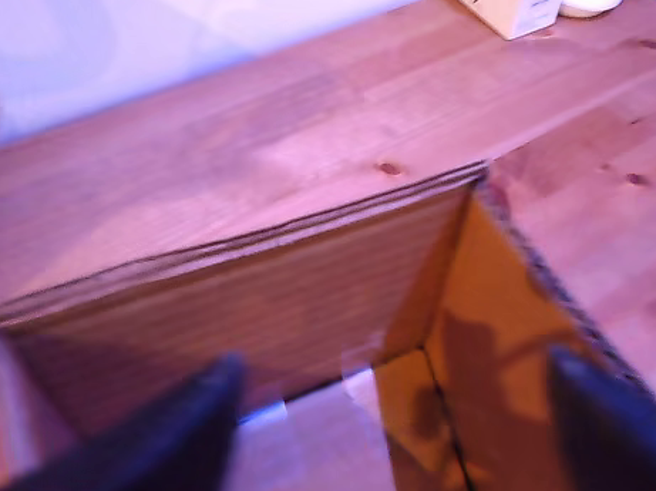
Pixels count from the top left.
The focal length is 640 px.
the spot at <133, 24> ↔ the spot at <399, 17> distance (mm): 295
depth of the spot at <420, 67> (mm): 606
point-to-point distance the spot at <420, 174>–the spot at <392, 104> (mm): 90
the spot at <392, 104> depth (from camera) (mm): 569
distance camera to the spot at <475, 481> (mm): 340
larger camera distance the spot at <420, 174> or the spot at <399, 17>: spot at <399, 17>
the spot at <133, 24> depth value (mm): 471
